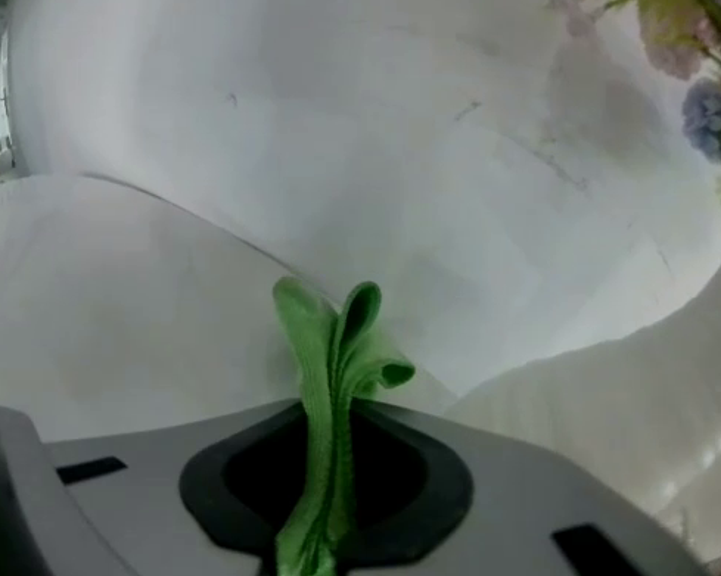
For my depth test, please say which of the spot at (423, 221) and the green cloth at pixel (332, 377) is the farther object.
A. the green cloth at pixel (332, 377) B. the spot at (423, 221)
B.
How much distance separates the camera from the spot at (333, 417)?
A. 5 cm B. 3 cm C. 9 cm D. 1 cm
C.
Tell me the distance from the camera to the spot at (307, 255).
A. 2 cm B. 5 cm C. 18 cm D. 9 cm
C.
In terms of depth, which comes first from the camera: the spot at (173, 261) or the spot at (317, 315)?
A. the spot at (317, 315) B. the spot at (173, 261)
A.
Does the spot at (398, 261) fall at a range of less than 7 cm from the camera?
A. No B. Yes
A.
